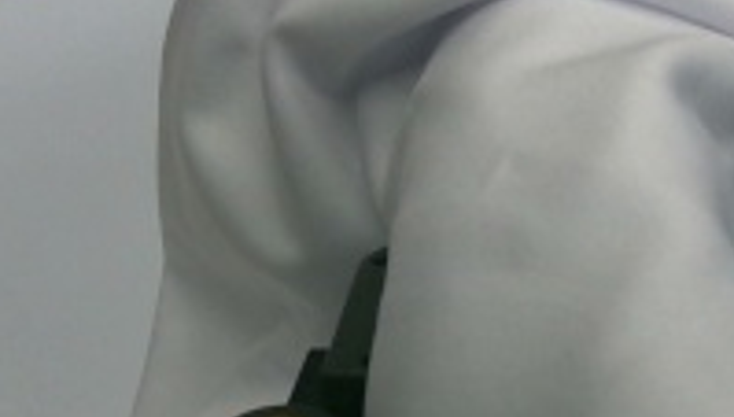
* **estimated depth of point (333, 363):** 8.8 cm
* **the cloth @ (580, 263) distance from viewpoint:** 7.1 cm
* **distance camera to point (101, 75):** 35.0 cm
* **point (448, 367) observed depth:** 7.5 cm
